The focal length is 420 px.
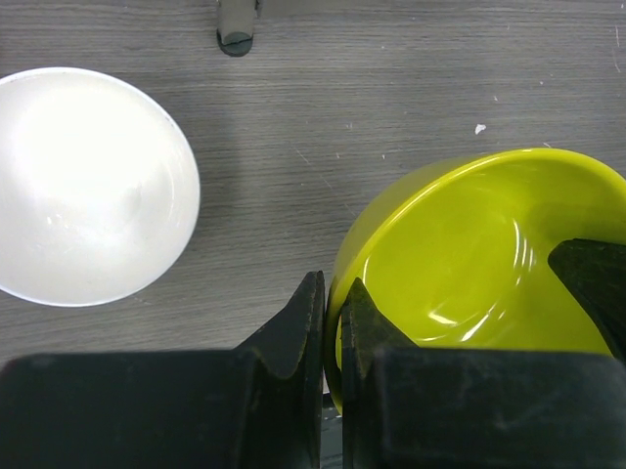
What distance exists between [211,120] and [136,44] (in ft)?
0.21

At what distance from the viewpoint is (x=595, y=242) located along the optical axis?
5.56 inches

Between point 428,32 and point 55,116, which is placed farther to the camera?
point 428,32

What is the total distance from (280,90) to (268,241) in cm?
10.4

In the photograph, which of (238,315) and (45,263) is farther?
(238,315)

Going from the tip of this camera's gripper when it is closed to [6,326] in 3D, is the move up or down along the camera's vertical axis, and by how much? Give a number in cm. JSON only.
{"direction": "down", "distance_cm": 3.8}

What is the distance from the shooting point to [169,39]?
10.81 inches

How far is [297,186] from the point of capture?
0.976 ft

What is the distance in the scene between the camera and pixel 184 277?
0.943 feet

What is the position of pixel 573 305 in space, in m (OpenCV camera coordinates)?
(0.101, 0.027, 0.157)

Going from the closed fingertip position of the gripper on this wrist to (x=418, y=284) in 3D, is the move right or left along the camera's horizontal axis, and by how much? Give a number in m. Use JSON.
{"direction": "right", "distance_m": 0.036}

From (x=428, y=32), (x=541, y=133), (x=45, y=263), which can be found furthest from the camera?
(x=541, y=133)

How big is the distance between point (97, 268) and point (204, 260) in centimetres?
7.3

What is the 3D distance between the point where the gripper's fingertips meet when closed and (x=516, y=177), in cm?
7.6

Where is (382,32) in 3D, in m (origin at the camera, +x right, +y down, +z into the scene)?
(0.051, -0.145, 0.301)

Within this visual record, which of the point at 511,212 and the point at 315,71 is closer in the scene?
the point at 511,212

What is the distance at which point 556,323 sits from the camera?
16.2 cm

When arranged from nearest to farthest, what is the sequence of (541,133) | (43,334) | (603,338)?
1. (603,338)
2. (43,334)
3. (541,133)

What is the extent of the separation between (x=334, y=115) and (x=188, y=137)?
0.328 feet

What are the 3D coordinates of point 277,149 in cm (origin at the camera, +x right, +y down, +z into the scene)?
(-2.4, -5.8, 29.3)

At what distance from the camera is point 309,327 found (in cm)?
9.5

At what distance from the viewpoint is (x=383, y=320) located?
101 mm

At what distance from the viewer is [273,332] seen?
0.308 feet

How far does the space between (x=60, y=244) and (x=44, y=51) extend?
0.400ft

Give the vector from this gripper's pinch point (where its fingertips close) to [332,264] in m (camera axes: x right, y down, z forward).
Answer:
(0.008, 0.003, 0.157)

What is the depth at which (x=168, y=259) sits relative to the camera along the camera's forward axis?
222mm

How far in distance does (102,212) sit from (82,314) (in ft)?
0.24
